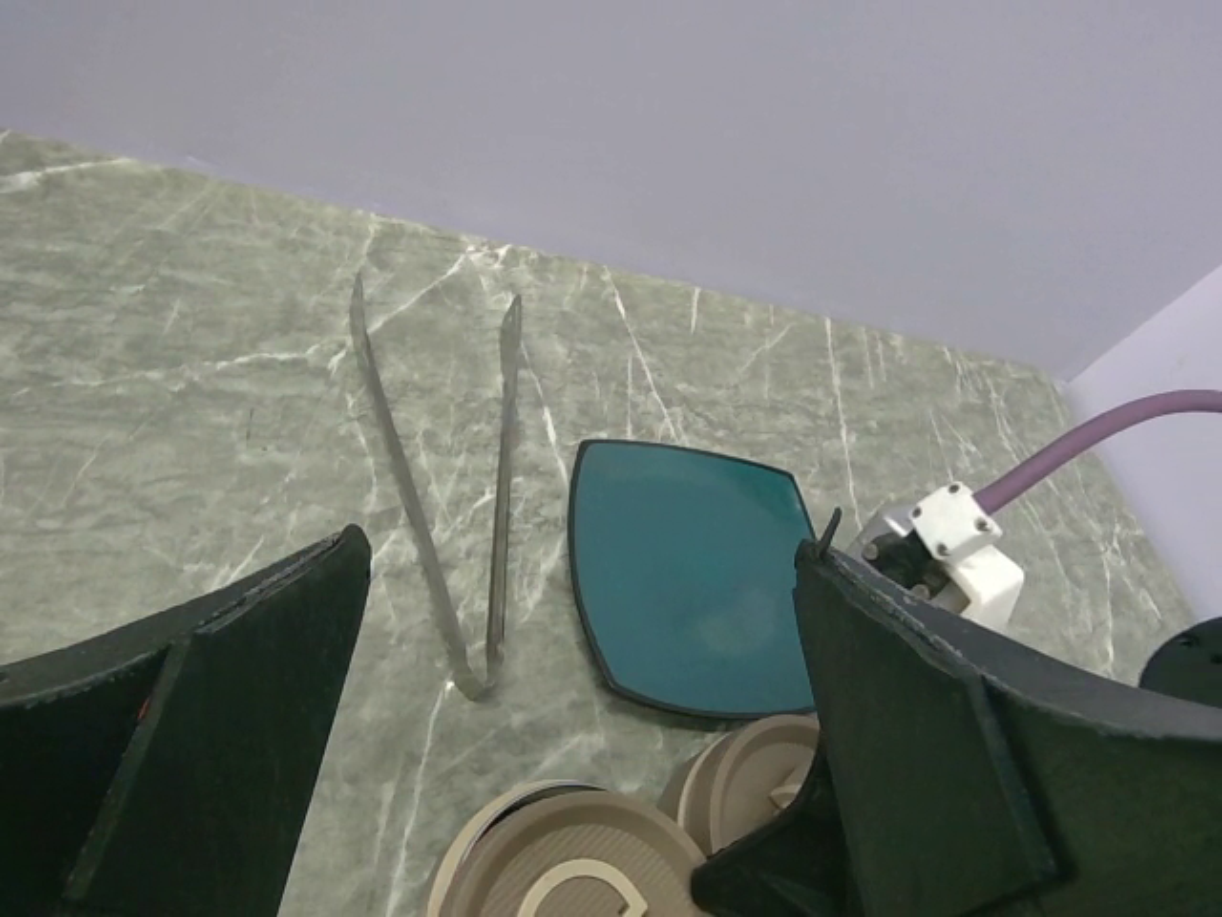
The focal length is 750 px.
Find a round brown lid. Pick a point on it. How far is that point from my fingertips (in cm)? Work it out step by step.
Where the fingertips would meet: pixel (578, 552), depth ≈ 14.9 cm
Round brown lid: pixel (592, 854), depth ≈ 29.6 cm
Ahead = object depth - fingertip depth = 29.6 - 14.9 = 14.7 cm
Right of the fingertips ≈ 0.0 cm
Down from the fingertips ≈ 13.9 cm
Straight-line distance = √(ahead² + right² + down²) = √(14.7² + 0.0² + 13.9²) = 20.2 cm
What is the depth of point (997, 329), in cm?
80.2
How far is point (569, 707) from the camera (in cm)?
40.3
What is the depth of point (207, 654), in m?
0.091
